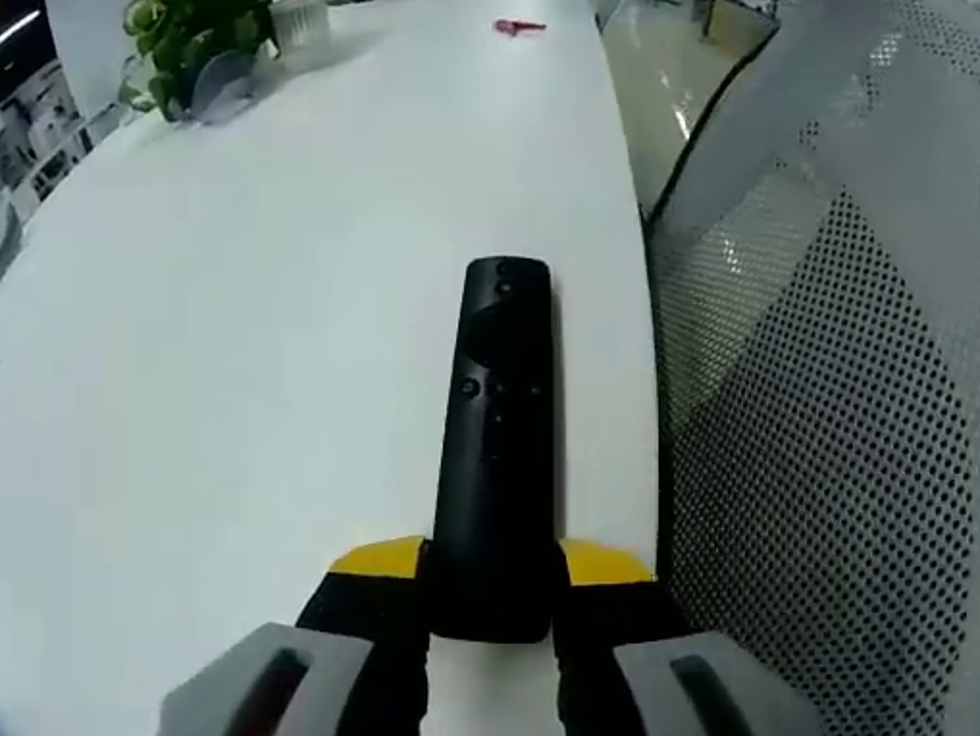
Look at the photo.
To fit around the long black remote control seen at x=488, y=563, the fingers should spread 3.5 centimetres.
